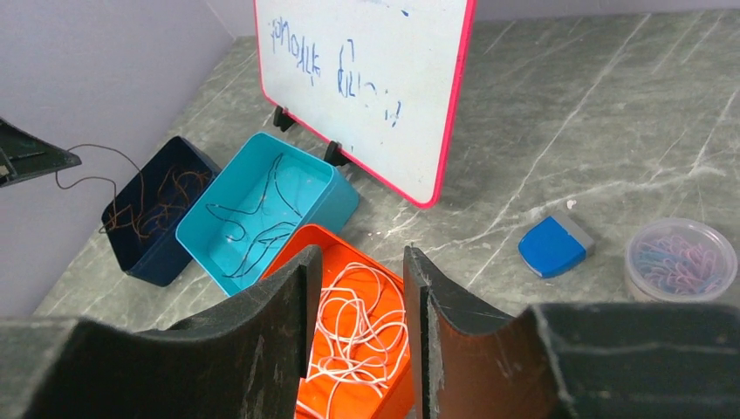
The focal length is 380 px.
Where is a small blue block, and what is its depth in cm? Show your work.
Location: (556, 244)
Edges: (532, 269), (576, 225)
Size in pixels = √((576 - 532)² + (269 - 225)²) = 62 px
Physical size ≈ 5.3 cm
Depth = focal length · physical size / size in pixels = 380 · 5.3 / 62 = 32.5 cm
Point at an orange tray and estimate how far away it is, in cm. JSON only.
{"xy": [350, 396], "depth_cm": 35.2}
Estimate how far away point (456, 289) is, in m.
0.095
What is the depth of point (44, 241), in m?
0.671
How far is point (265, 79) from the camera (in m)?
0.605
